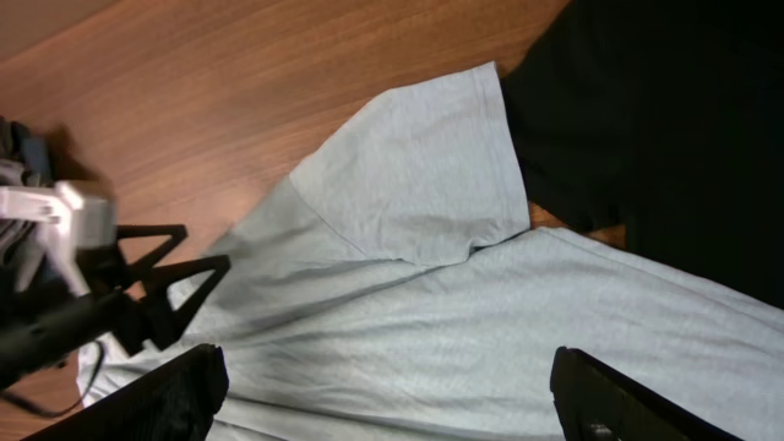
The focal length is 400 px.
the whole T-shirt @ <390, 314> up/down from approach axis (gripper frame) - down 6.3 in
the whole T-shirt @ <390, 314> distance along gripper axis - 8.8 in
